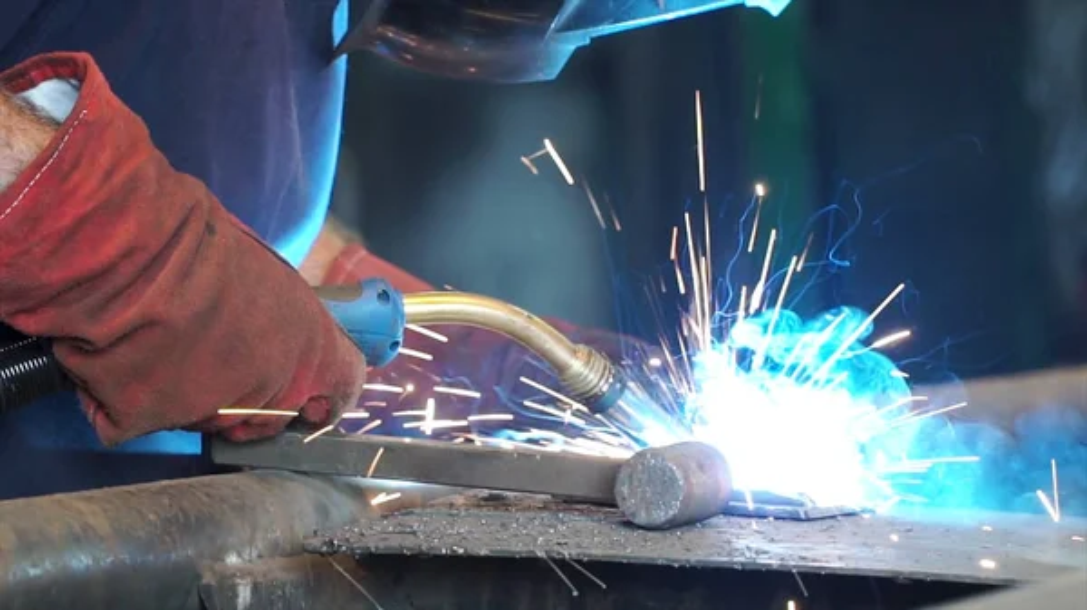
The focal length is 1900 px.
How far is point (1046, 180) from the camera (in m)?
1.484
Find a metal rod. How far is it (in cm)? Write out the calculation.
Position in the image: (430, 464)
Opposite edges: (212, 446), (615, 478)
Size in the image = sqrt((615 - 212)^2 + (478 - 446)^2) = 404 px
Real size ≈ 23.1 cm
Depth = focal length * real size / size in the image = 1900 * 23.1 / 404 = 108.6 cm
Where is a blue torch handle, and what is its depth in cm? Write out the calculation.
Position in the image: (368, 317)
Opposite edges: (343, 286), (399, 352)
Size in the image = sqrt((399 - 343)^2 + (352 - 286)^2) = 87 px
Real size ≈ 5.2 cm
Depth = focal length * real size / size in the image = 1900 * 5.2 / 87 = 113.6 cm
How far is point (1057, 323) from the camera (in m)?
1.482
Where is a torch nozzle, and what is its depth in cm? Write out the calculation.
Position in the image: (528, 333)
Opposite edges: (404, 295), (622, 388)
Size in the image = sqrt((622 - 404)^2 + (388 - 295)^2) = 237 px
Real size ≈ 15.1 cm
Depth = focal length * real size / size in the image = 1900 * 15.1 / 237 = 121.1 cm
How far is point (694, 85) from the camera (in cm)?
163.4
